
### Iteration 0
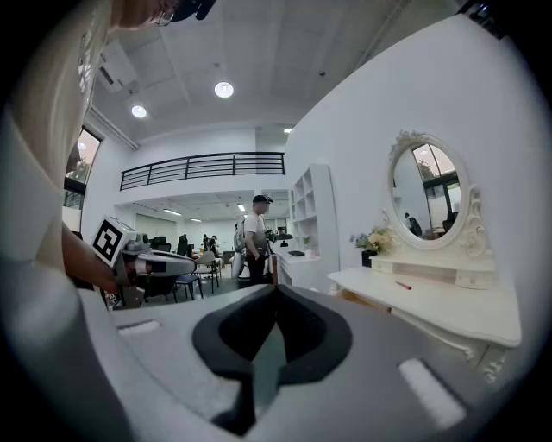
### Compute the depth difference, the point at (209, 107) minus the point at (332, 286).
2.27 m.

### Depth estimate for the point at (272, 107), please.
3.48 m.


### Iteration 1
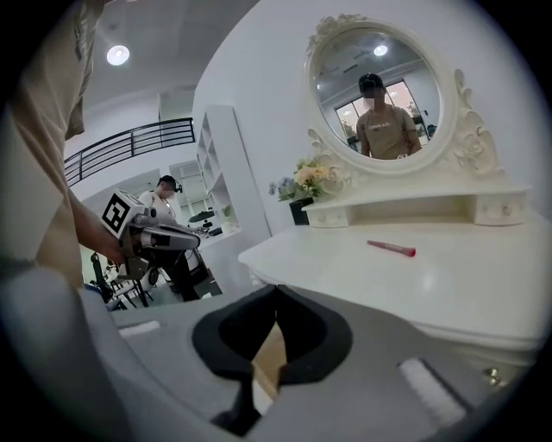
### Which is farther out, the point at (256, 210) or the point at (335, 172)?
The point at (256, 210).

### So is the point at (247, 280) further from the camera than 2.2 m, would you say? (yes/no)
No.

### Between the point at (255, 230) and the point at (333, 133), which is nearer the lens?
The point at (333, 133).


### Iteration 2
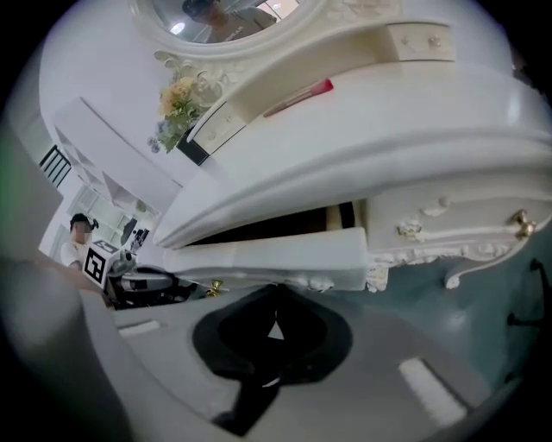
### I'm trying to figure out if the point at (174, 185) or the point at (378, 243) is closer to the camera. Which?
The point at (378, 243).

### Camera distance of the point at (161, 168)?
0.71 m.

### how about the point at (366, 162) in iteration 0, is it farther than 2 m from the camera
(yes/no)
No.

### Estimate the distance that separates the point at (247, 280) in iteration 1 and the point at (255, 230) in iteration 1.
0.46 m.

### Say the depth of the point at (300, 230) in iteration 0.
2.16 m.

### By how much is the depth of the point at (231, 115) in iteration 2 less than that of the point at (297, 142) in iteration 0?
2.42 m.

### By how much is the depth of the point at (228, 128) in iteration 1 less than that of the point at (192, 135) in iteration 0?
2.57 m.

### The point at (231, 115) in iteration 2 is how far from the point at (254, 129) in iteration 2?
0.15 m.

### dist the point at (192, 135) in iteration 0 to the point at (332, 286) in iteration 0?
5.45 m.

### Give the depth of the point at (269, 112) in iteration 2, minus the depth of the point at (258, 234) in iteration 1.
-0.99 m.

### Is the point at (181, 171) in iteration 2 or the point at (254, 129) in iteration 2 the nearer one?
The point at (254, 129) in iteration 2.

